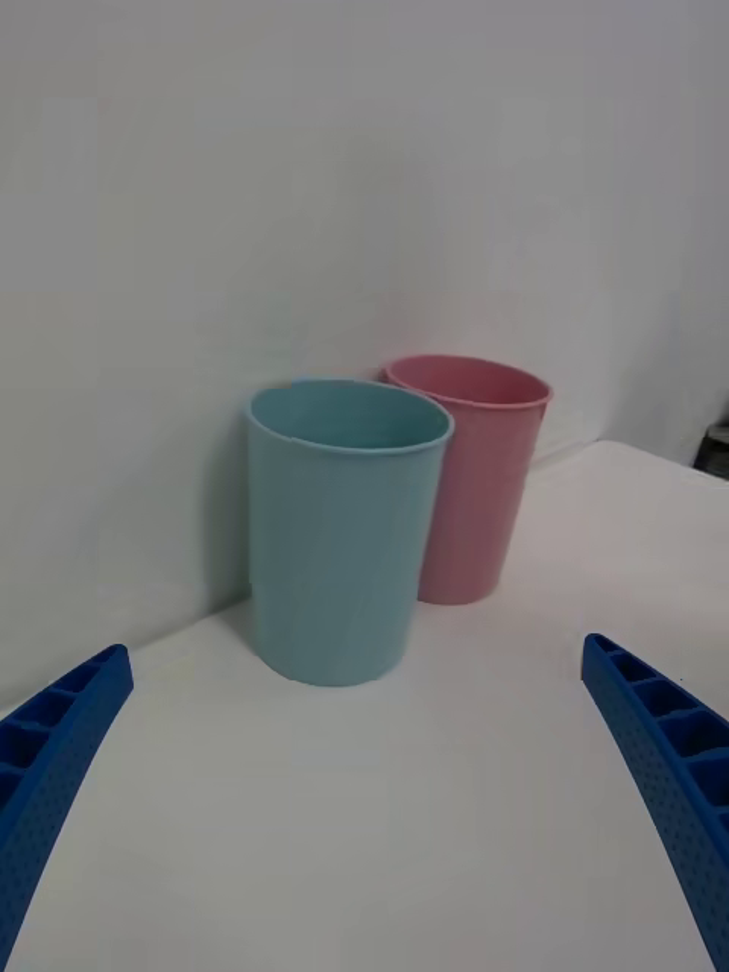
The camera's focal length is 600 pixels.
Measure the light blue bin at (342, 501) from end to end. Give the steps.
Actual size ≈ 26.7 cm
Edge pixels: (350, 380), (350, 684)
Size in the image = 684 - 380 = 304 px
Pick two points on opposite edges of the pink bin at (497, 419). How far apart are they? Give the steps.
Actual size ≈ 24.0 cm
Edge pixels: (464, 358), (498, 577)
Size in the image = sqrt((498 - 464)^2 + (577 - 358)^2) = 222 px
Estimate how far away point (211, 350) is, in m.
0.467
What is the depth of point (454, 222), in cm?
59.2
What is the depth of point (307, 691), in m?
0.509
